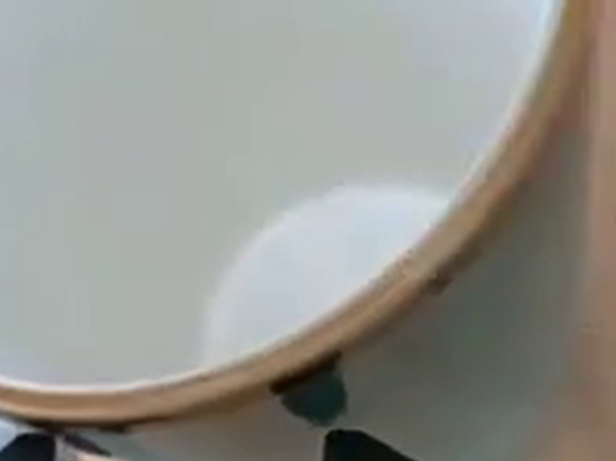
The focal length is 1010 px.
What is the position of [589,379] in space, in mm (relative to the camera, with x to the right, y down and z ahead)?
(53, 29, 206)

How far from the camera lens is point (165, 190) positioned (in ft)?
0.513

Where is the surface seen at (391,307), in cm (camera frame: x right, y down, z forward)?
(0.7, 0.7, 9.2)

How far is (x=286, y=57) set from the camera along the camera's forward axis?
0.153 meters

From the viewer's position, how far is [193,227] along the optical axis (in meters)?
0.160

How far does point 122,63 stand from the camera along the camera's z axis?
149 millimetres

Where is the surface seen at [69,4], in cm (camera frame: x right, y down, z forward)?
(-3.5, -3.3, 14.4)

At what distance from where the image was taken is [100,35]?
147 millimetres

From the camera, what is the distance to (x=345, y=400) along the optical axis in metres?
0.103

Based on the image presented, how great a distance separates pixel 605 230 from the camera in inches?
8.59

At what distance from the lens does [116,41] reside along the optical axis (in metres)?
0.148

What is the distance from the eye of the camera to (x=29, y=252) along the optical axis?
0.446ft
